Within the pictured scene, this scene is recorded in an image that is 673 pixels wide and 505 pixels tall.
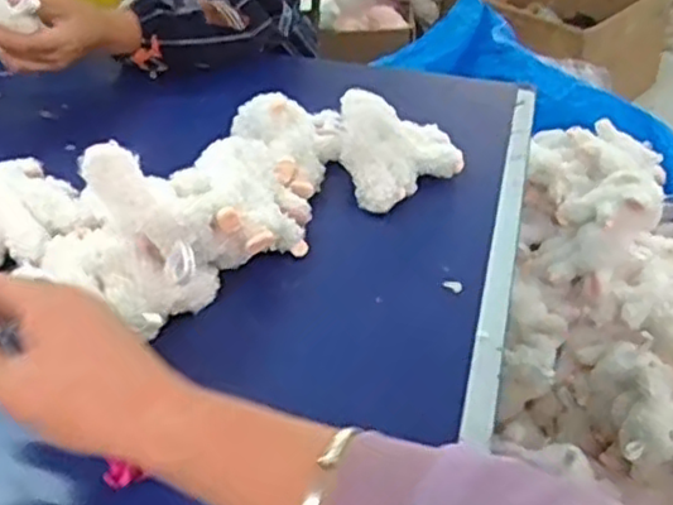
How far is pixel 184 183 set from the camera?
0.58 metres

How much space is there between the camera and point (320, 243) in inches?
24.78

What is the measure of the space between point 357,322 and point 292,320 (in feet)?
0.15

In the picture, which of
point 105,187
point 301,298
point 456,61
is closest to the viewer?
point 105,187

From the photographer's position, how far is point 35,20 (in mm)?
753

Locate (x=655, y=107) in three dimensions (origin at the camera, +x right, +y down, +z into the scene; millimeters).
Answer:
(857, -388, 2149)

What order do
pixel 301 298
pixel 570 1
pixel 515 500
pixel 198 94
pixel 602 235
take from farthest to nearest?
pixel 570 1 > pixel 602 235 > pixel 198 94 > pixel 301 298 > pixel 515 500

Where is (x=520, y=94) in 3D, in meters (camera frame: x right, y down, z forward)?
(0.192, -0.165, 0.838)

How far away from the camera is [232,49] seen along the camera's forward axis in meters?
0.88

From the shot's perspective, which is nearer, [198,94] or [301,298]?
[301,298]

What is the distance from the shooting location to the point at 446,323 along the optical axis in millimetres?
569

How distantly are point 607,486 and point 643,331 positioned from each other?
18.0 cm

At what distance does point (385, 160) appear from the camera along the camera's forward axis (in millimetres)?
673

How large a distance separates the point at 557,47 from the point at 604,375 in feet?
3.00

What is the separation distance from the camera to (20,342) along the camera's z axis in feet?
1.31

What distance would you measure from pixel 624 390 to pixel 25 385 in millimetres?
707

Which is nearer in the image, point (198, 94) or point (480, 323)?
point (480, 323)

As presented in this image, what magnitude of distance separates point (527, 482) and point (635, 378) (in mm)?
604

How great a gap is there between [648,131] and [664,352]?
419 mm

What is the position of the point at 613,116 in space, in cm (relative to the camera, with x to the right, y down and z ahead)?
(42.1, -20.7, 122.3)

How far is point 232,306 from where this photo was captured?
1.877ft

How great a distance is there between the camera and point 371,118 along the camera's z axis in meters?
0.67

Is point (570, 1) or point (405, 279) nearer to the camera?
point (405, 279)
